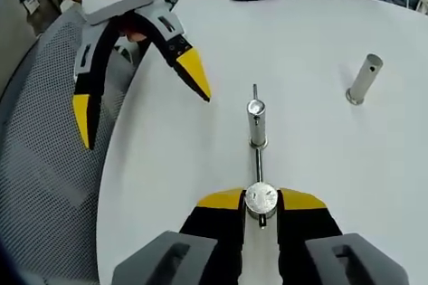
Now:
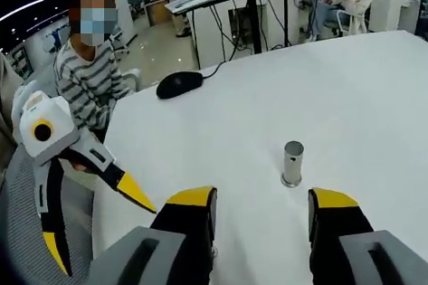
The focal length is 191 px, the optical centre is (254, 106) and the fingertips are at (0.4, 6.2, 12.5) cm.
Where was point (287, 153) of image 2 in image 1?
[368, 61]
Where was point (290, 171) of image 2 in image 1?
[360, 84]
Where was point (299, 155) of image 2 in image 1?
[378, 68]
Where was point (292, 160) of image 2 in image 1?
[371, 70]
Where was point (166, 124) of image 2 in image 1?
[234, 23]
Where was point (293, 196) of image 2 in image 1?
[353, 113]
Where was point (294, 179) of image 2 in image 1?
[358, 96]
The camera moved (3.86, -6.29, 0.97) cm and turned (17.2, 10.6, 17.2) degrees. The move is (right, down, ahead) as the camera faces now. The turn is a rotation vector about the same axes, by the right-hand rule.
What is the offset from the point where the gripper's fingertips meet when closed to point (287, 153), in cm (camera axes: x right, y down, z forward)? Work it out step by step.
Match in image 1: (368, 61)
Lens distortion: too large to triangulate
Depth by eye ~ 17.8 cm
Right of the camera = (x - centre x) * depth / focal length = (287 - 254) * 17.8 / 191 = 3.1 cm
Down from the camera = (y - centre y) * depth / focal length = (153 - 106) * 17.8 / 191 = 4.4 cm
From the fingertips = (right, down, depth) - fingertips = (3.1, 4.4, 17.8) - (0.4, 6.2, 12.5) = (2.7, -1.8, 5.3) cm
Would the fingertips close on that exact spot? no
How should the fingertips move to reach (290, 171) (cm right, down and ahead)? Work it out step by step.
Match in image 1: (360, 84)
Lens distortion: too large to triangulate
Depth by eye ~ 19.6 cm
Right of the camera ~ 3.8 cm
Down from the camera ~ 7.0 cm
From the fingertips = (right, down, depth) - fingertips = (3.8, 7.0, 19.6) - (0.4, 6.2, 12.5) = (3.4, 0.8, 7.1) cm
Would the fingertips close on that exact spot? no
